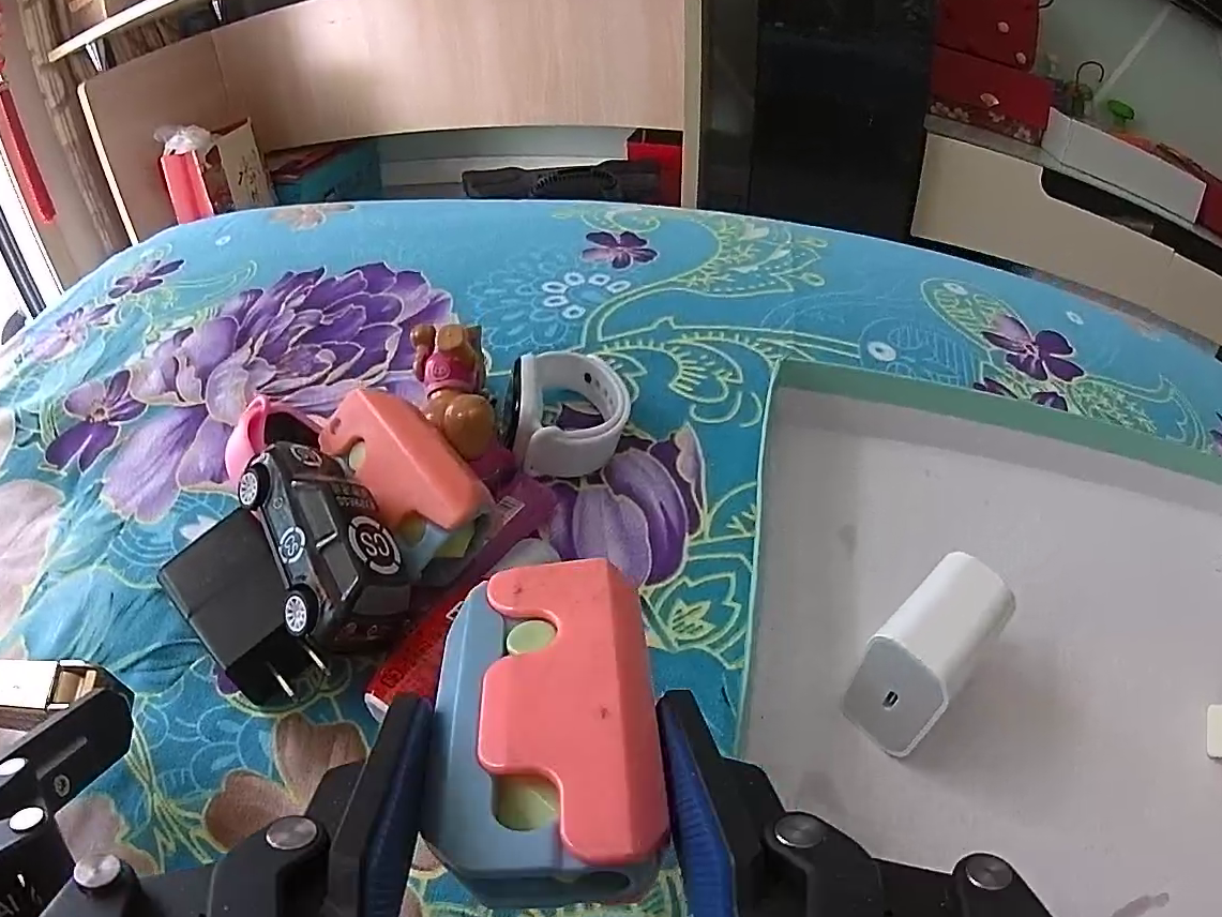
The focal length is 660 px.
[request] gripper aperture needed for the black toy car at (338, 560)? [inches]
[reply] 1.2 inches
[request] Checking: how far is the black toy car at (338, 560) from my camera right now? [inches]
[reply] 6.6 inches
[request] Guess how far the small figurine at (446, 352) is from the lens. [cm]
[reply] 22.8 centimetres
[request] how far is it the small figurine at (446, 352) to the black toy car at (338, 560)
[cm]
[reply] 9.6 centimetres
